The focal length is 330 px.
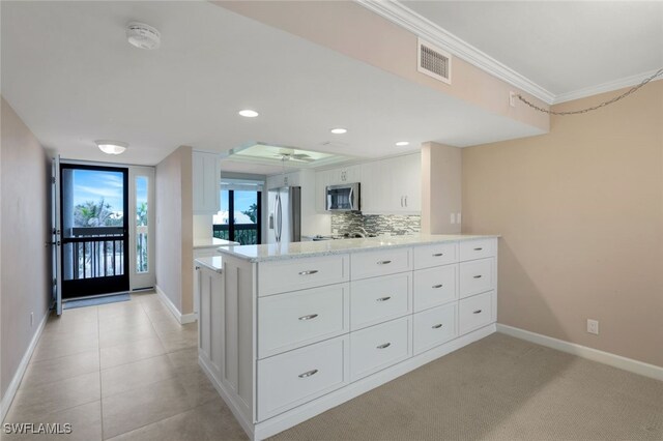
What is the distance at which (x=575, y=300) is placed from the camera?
10.1 ft

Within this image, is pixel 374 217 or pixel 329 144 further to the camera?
pixel 374 217

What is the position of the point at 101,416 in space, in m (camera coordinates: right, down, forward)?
(-1.49, 1.27, 2.12)

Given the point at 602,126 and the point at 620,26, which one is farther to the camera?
the point at 602,126

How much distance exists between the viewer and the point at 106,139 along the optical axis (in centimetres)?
349

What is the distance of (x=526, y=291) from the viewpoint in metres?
3.44

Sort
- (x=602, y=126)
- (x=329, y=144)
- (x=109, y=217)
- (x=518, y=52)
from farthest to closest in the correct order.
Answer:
(x=109, y=217) → (x=329, y=144) → (x=602, y=126) → (x=518, y=52)

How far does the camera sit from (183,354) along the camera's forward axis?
3.05 m

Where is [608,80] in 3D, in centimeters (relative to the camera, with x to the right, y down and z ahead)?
(231, -117, 274)

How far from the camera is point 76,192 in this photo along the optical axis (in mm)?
5012

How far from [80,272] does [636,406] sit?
6.64 meters

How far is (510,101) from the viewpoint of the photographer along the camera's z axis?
272 cm

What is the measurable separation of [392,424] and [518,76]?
277 centimetres

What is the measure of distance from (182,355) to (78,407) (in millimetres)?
884

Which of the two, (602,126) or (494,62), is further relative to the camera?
(602,126)

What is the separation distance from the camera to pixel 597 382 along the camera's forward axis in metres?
2.57

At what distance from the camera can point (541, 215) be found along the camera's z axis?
3.30m

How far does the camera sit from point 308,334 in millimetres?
2092

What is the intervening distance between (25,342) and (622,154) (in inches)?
209

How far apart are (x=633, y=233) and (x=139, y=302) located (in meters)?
5.78

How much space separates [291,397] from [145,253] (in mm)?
4626

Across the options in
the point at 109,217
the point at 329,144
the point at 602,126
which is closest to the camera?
the point at 602,126

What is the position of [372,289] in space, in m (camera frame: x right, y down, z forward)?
(0.30, 0.51, 2.44)
